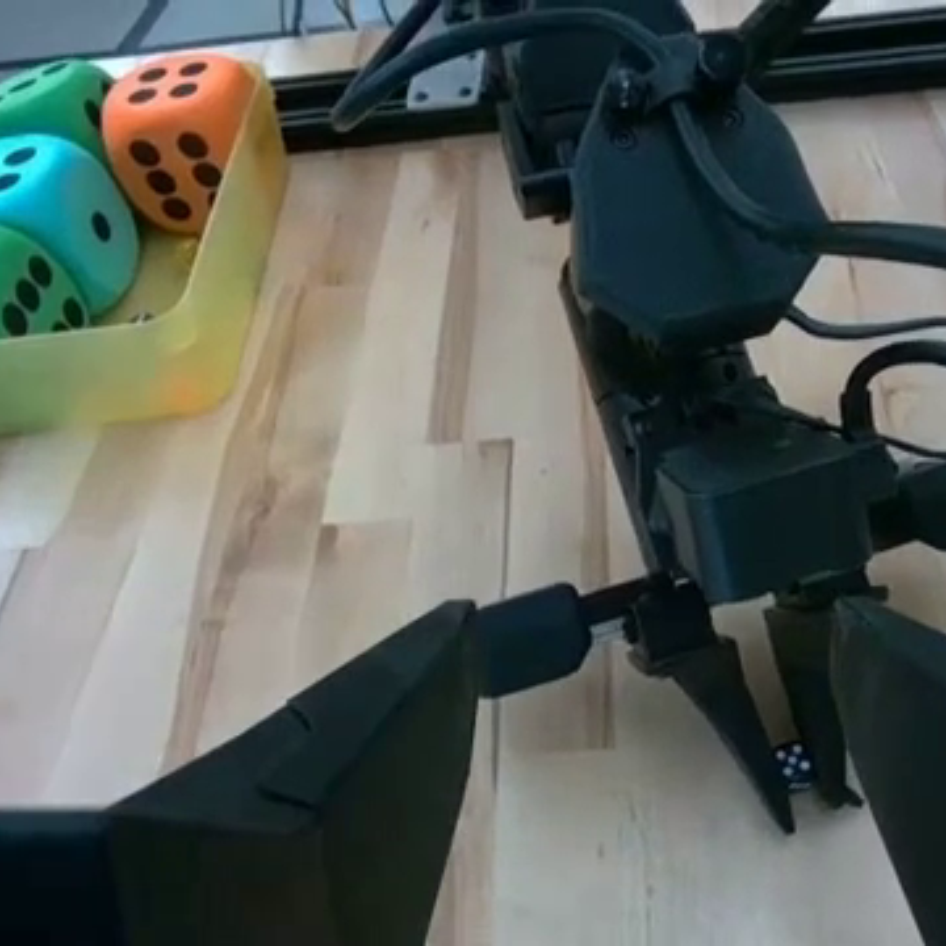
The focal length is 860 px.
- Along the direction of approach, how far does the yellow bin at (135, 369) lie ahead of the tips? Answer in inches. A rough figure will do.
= 12
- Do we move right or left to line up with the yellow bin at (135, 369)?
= left
